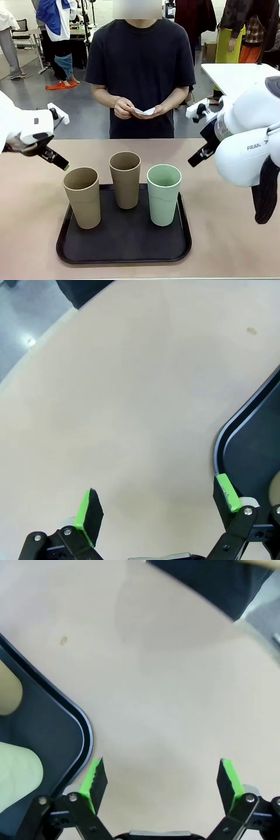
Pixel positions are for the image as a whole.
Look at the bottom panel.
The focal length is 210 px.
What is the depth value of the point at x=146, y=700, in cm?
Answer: It's 30.5 cm away.
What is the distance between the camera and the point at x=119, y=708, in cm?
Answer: About 29.8 cm.
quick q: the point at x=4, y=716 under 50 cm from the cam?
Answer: yep
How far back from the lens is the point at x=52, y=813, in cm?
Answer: 8.6 cm.
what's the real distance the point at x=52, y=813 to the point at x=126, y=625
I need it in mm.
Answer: ~301 mm
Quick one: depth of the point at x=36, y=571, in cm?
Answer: 34.2 cm from the camera.
